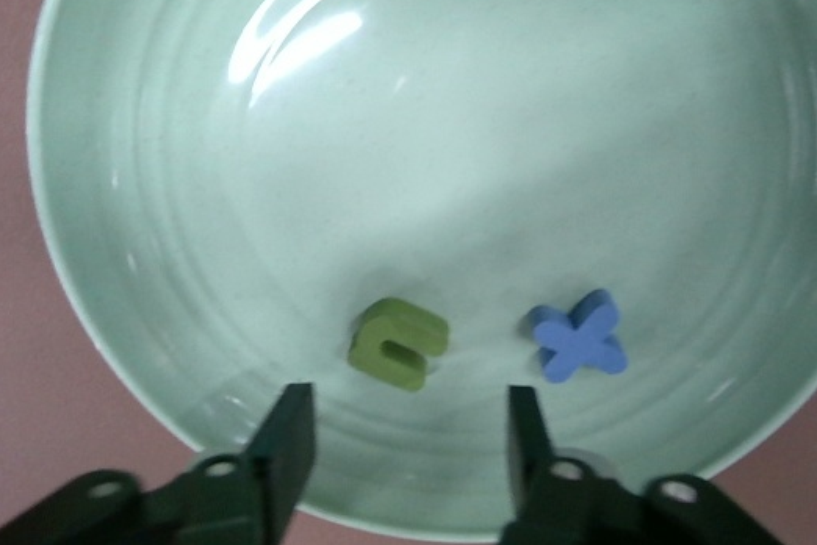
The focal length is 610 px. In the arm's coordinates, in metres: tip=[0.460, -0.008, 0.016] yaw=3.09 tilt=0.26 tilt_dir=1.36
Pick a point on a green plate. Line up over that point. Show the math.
Green plate: pixel (478, 75)
Spot straight below the gripper: (414, 391)
Offset right in the image: about 0.019 m
Offset up in the image: about 0.094 m
Image right, in the arm's axes = (cos(yaw), sin(yaw)) = (cos(3.09), sin(3.09)) = (-0.999, 0.052)
Image up, in the arm's axes = (-sin(yaw), cos(yaw)) = (-0.052, -0.999)
Move = offset right * image right + offset up * image up = 0.019 * (-0.999, 0.052) + 0.094 * (-0.052, -0.999) = (-0.024, -0.093) m
Target = tip + move = (0.460, -0.008) + (-0.024, -0.093) = (0.436, -0.101) m
Distance to move = sqrt((-0.024)^2 + (-0.093)^2) = 0.096 m
Already lined up (within 0.02 m)? 0.096 >= 0.02, so no
